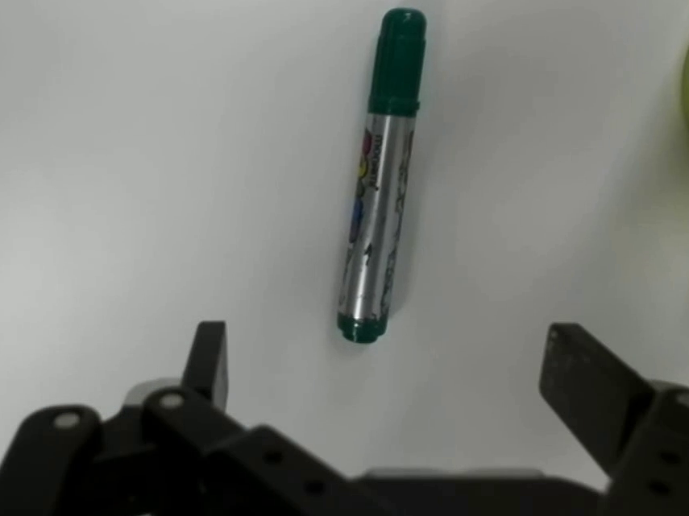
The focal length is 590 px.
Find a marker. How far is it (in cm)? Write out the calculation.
Location: (366, 291)
Edge pixels: (359, 172), (407, 179)
Apparent span = sqrt((407 - 359)^2 + (179 - 172)^2) = 49 px
True span: about 1.7 cm
Depth = focal length * true span / apparent span = 590 * 1.7 / 49 = 20.5 cm
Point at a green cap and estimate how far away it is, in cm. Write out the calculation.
Location: (401, 38)
Edge pixels: (375, 59), (422, 64)
Apparent span = sqrt((422 - 375)^2 + (64 - 59)^2) = 47 px
True span: about 1.6 cm
Depth = focal length * true span / apparent span = 590 * 1.6 / 47 = 20.1 cm
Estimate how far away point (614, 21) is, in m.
0.203
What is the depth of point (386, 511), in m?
0.077
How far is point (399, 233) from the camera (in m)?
0.220
